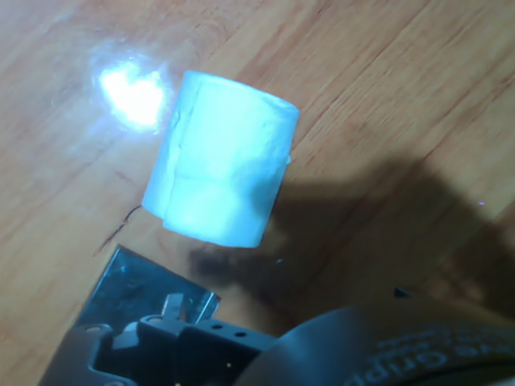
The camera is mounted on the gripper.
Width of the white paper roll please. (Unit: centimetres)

9.0 cm

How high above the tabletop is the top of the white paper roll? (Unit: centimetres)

9.5 cm

